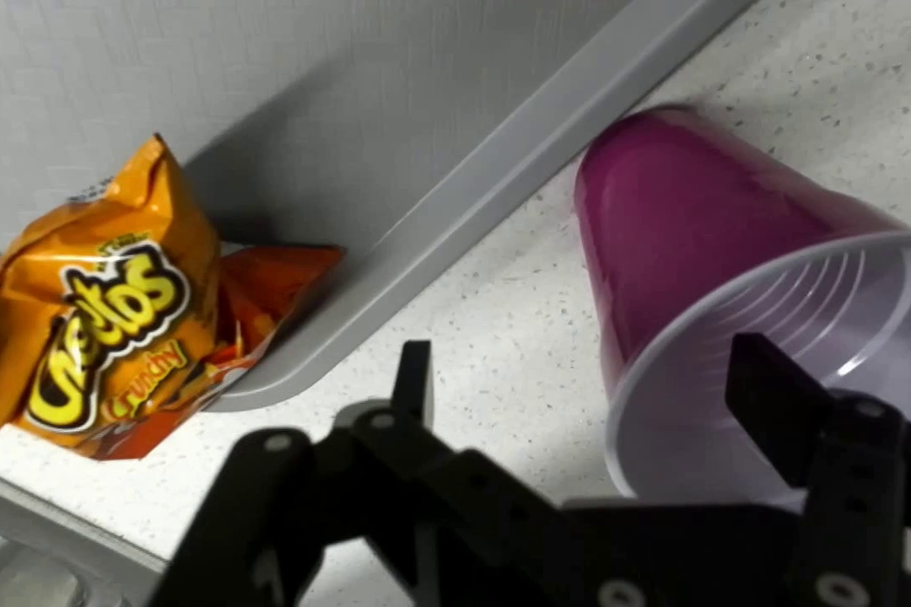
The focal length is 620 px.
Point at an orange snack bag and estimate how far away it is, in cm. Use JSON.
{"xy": [107, 329], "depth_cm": 16.5}
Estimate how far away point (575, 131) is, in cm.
20.1
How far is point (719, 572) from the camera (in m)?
0.085
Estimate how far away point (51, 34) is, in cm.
18.0
